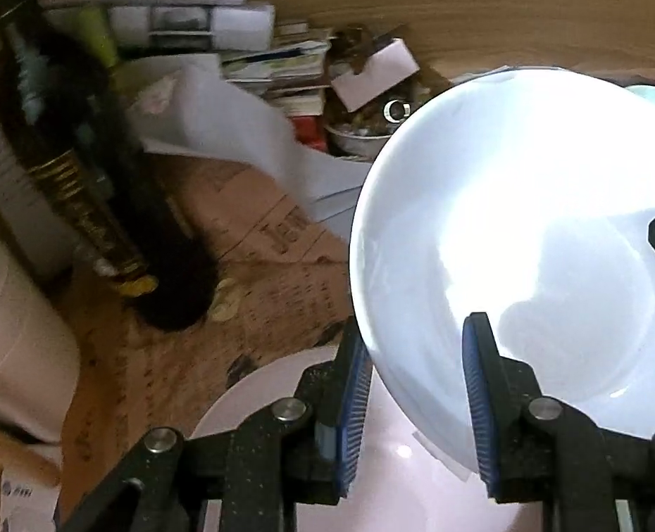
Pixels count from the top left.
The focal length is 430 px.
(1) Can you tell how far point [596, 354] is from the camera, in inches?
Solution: Point [596, 354] sits about 5.5 inches away.
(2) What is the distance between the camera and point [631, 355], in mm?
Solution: Its depth is about 135 millimeters.
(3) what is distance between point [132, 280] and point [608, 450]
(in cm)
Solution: It comes to 26.2 centimeters.
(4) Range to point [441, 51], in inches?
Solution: 15.5 inches from the camera.
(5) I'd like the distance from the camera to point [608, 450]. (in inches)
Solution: Estimated at 2.5 inches.
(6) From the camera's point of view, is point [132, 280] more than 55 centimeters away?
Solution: no
